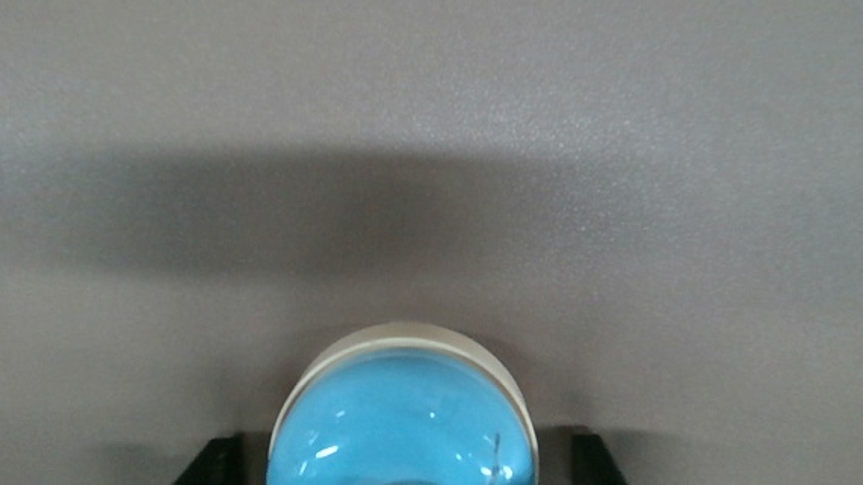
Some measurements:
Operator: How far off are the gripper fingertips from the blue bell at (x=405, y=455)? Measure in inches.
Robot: Around 2.1in
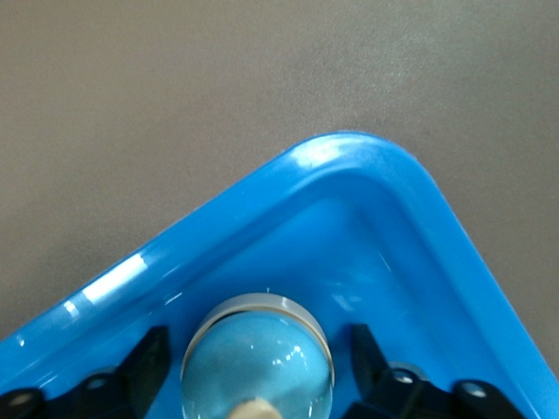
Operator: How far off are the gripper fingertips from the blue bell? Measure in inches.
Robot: Around 1.9in
